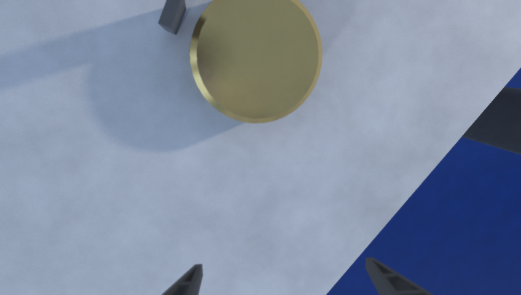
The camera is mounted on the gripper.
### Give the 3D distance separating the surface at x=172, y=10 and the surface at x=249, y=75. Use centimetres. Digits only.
6.0

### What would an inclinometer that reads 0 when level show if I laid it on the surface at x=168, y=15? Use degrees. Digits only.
0

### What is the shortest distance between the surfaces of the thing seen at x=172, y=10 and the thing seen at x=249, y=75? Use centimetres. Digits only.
1.0

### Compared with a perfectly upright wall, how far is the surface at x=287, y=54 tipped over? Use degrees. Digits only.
90

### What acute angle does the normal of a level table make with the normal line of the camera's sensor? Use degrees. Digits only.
18

